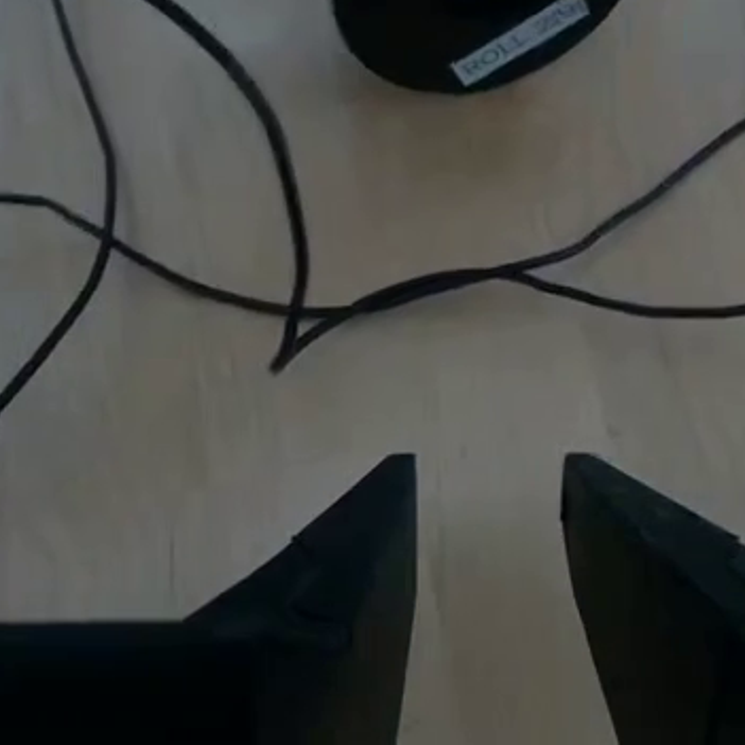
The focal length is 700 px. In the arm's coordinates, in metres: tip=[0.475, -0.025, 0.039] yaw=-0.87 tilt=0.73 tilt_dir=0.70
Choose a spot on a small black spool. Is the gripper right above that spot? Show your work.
Small black spool: at (455, 37)
Where the gripper would land: (476, 519)
Error right in the picture: about -0.003 m
Error up in the picture: about 0.100 m
Picture right, in the arm's axes = (cos(yaw), sin(yaw)) = (cos(-0.87), sin(-0.87)) = (0.645, -0.764)
Picture up, in the arm's axes = (-sin(yaw), cos(yaw)) = (0.764, 0.645)
Move = error right * picture right + error up * picture up = -0.003 * (0.645, -0.764) + 0.100 * (0.764, 0.645) = (0.074, 0.067) m
Target = tip + move = (0.475, -0.025) + (0.074, 0.067) = (0.549, 0.042) m
Length of the move = sqrt(0.074^2 + 0.067^2) = 0.100 m
Lined up (within 0.02 m)? 0.100 >= 0.02, so no
